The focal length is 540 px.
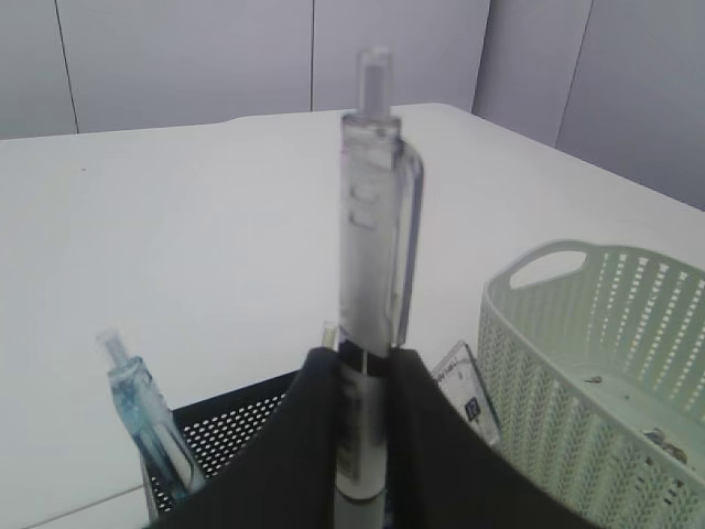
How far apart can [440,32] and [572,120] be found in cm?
30.7

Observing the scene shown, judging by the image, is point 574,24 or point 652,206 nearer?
point 652,206

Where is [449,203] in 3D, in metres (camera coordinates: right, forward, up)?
(0.112, 0.627, 0.050)

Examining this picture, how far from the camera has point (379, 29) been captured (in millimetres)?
1006

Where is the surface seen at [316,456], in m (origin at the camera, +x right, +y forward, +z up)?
(-0.005, 0.079, -0.030)

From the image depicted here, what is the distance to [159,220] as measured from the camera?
1.753 feet

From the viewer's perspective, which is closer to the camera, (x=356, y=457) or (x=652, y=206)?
(x=356, y=457)

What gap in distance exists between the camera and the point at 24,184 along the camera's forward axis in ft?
1.922

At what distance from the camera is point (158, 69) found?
0.869m

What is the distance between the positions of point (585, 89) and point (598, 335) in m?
0.761

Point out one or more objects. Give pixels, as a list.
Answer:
- black mesh pen holder (221, 431)
- clear-white pen (375, 220)
- clear ruler (468, 386)

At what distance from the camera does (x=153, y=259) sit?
1.542 feet

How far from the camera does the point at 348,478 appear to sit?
12.3cm

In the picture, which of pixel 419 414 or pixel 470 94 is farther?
pixel 470 94

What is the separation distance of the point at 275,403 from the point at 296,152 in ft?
1.876

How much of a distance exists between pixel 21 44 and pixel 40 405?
0.657 metres

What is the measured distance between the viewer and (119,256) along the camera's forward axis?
47.2 cm

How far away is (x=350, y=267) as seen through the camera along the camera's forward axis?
0.109 metres
